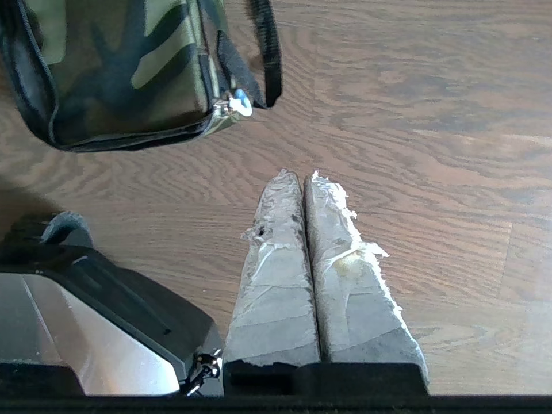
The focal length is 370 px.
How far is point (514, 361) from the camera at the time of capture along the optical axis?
2.036 feet

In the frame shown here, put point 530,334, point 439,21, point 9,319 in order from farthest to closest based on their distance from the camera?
point 530,334 > point 439,21 > point 9,319

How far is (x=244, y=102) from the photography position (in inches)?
17.39

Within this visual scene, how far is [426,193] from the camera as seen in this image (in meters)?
0.561

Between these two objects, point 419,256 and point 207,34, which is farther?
point 419,256

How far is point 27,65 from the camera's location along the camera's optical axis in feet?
1.257

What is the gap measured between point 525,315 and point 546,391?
0.156m

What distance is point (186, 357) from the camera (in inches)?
15.18

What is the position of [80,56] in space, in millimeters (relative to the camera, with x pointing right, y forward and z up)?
(-203, 374, 156)

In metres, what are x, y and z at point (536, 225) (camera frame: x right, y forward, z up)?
(0.399, 0.569, -0.028)

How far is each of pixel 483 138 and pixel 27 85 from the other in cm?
59.2

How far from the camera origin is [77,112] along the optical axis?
1.277ft

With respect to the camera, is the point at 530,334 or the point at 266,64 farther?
the point at 530,334

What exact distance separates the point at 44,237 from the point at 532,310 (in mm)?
739

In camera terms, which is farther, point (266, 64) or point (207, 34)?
point (266, 64)

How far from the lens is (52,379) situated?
0.354 metres

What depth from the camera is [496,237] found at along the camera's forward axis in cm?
57.4

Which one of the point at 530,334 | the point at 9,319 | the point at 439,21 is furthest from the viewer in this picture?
the point at 530,334

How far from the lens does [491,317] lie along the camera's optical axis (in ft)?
1.974

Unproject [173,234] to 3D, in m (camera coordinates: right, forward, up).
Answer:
(-0.165, 0.585, -0.044)

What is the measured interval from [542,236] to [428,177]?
20.5 cm

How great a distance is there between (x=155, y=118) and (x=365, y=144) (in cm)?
30.7

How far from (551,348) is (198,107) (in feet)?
2.234
